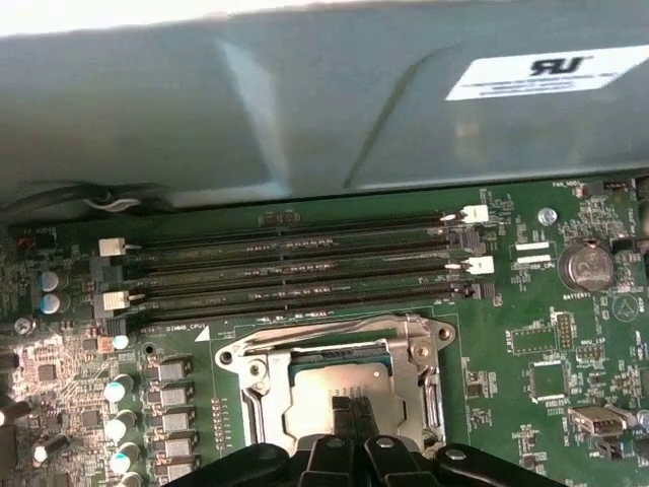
**Question:** Could you tell me the width of the coin cell battery? I need it in millimetres.
**Answer:** 23mm

